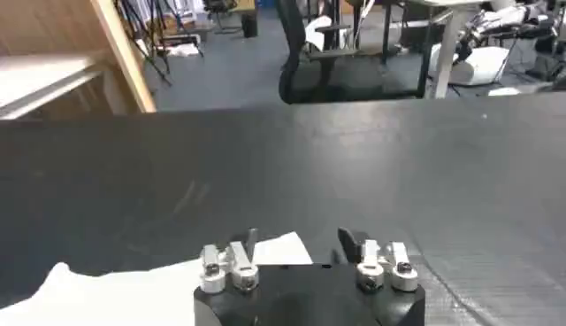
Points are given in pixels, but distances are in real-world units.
distance from pixel 147,205 to pixel 356,119 is roughly 29.3 cm
Seen from the camera, pixel 137,143 lies further off than pixel 147,205 by about 11.6 cm.
Depth comparison of pixel 137,185 and pixel 356,119: the farther is pixel 356,119.
